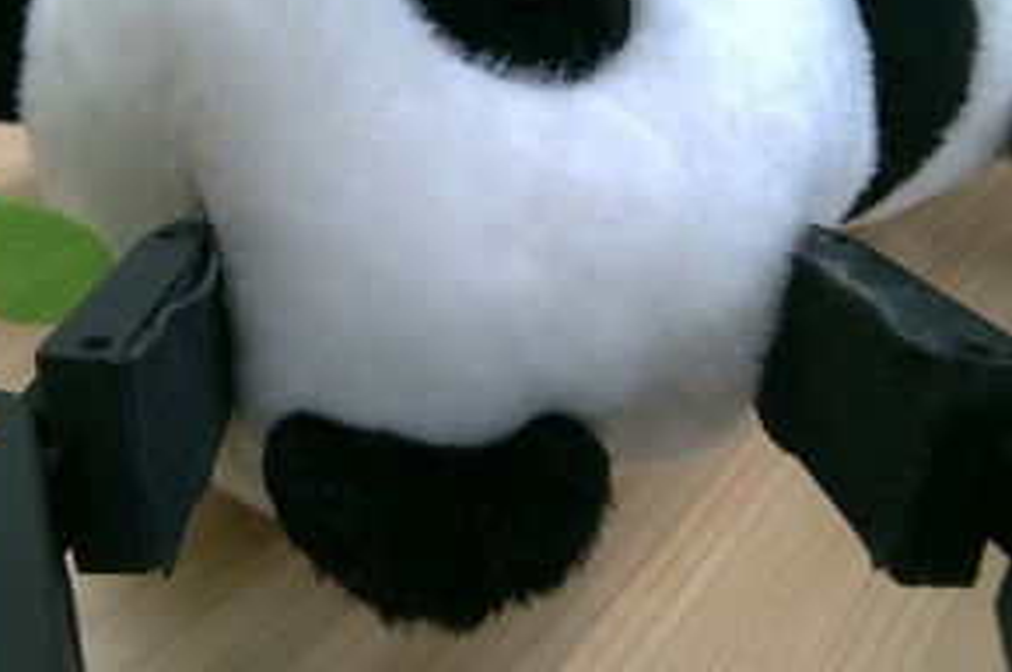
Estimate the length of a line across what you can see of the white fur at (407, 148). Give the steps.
Real size ≈ 12.2 cm
Endpoints: (44, 181), (870, 107)
Size in the image = √((870 − 44)² + (181 − 107)²) = 829 px
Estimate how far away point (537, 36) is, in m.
0.086
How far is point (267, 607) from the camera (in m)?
0.129
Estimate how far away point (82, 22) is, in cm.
9.6
